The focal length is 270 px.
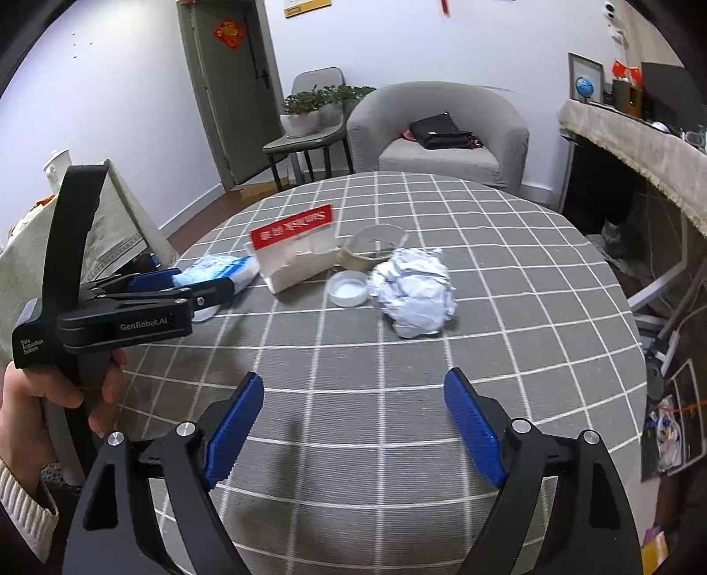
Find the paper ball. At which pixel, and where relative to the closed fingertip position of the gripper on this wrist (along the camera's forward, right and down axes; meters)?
[413,294], offset (0.025, 0.034, -0.038)

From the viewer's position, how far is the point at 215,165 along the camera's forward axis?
201.0 centimetres

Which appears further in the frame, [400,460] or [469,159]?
[469,159]

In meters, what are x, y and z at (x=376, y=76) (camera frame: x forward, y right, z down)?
(1.171, 0.135, -1.273)

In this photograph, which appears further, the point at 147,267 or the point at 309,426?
the point at 147,267

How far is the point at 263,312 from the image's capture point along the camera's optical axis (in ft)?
0.665

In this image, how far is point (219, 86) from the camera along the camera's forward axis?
163.0 centimetres

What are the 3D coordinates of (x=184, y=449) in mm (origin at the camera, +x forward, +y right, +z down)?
(60, -50, 45)

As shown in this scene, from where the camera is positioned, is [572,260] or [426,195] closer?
[572,260]

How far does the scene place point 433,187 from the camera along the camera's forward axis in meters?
0.328

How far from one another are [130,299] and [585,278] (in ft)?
1.113

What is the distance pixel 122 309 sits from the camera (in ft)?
0.332

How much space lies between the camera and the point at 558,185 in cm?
108.7

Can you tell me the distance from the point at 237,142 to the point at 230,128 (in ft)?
0.552

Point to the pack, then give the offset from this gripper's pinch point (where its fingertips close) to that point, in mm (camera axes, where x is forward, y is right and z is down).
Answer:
[221, 270], offset (80, -112, -60)

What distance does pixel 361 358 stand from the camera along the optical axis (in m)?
0.162

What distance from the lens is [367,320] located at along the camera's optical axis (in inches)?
7.23

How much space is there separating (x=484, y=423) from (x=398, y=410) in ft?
0.211

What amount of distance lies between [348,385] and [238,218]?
0.294 metres
